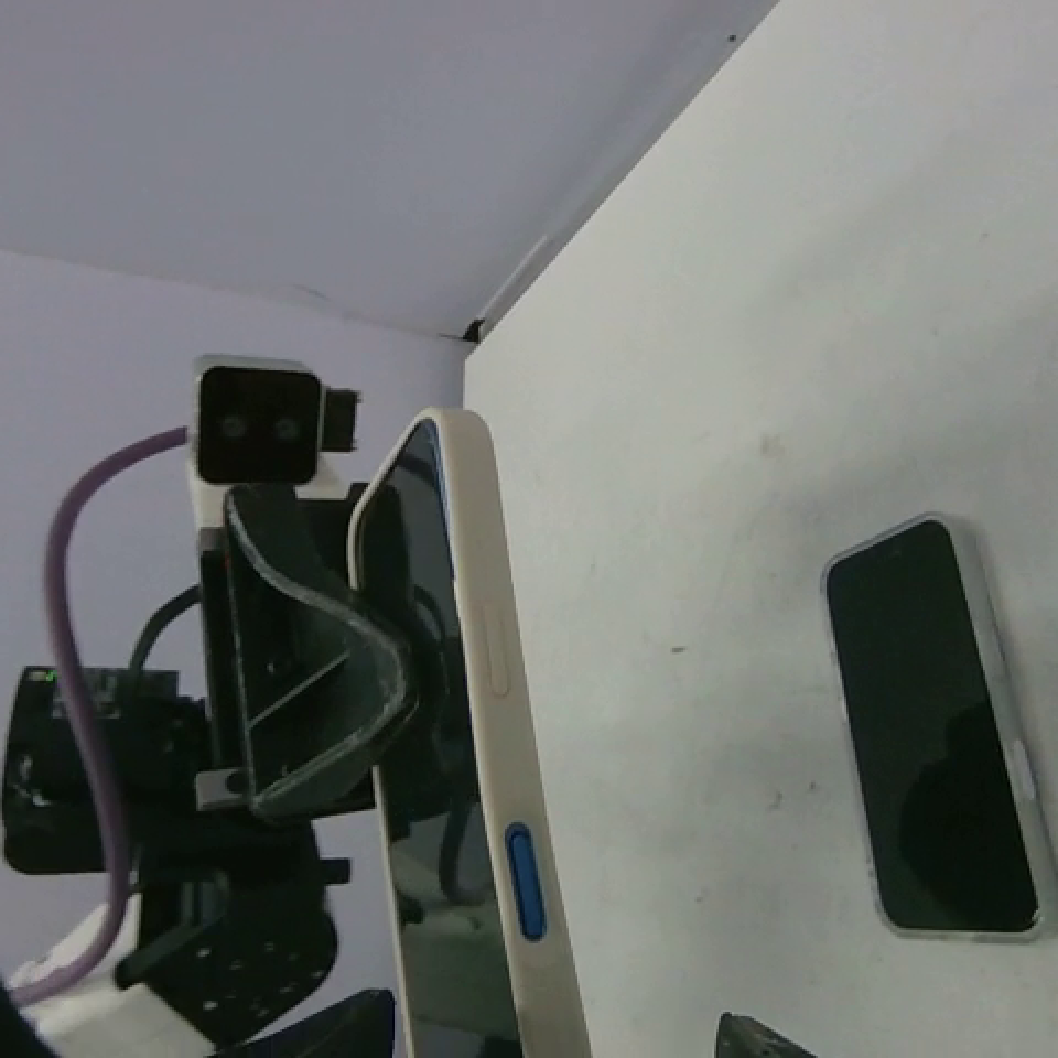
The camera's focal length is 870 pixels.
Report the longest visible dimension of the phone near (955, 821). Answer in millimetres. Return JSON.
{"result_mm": 145}
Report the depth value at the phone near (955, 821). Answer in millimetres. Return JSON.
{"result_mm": 303}
